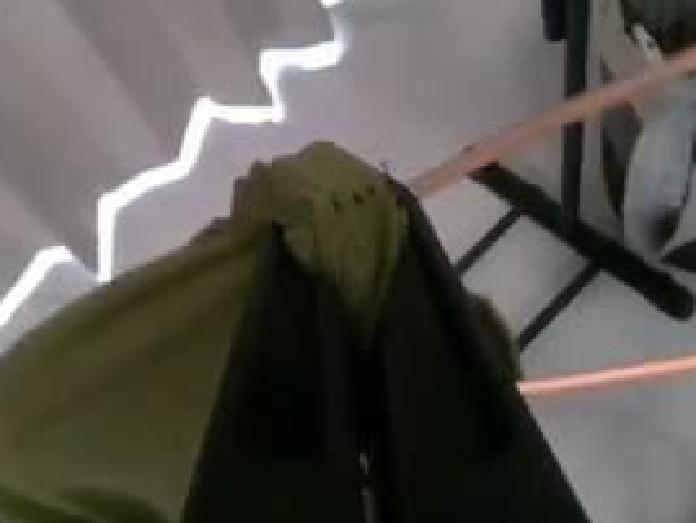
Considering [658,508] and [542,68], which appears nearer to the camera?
[658,508]

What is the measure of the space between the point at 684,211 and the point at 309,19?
2.857 ft

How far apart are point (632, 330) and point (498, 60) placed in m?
0.533

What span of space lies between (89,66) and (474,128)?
642 mm

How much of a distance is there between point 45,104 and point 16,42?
131 millimetres

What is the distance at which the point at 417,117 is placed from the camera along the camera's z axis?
1457 millimetres

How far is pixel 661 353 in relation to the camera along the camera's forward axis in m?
1.195

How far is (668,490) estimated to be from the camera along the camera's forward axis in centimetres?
112.4

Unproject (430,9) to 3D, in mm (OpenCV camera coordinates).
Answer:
(154, -476, 1562)

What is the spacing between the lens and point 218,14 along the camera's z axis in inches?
53.52

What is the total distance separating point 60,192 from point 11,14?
0.345 m

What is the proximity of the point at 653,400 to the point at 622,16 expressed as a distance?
0.538 meters

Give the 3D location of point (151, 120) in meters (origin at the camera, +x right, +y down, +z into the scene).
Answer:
(-0.344, -0.247, 1.421)

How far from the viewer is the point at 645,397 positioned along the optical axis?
3.870 ft

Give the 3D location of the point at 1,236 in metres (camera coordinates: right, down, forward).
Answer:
(-0.583, -0.041, 1.348)

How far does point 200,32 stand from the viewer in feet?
4.461

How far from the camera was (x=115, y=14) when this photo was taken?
1237mm

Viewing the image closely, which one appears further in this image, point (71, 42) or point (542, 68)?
point (542, 68)

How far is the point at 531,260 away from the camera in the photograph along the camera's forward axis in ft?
4.261

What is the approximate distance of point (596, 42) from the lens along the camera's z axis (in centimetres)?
99.9
